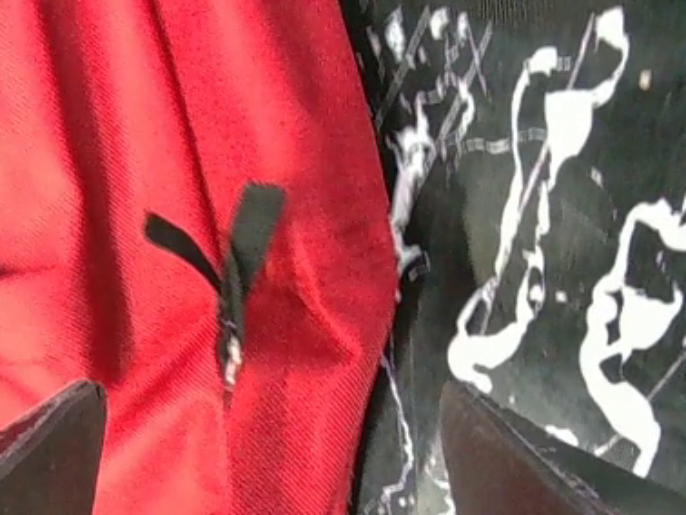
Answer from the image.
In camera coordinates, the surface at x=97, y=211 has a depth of 19.5 centimeters.
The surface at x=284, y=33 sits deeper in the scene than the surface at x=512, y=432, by 8.5 centimeters.
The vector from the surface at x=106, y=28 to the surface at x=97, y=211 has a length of 5.0 centimeters.
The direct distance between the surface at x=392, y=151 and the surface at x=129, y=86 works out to 8.9 centimeters.
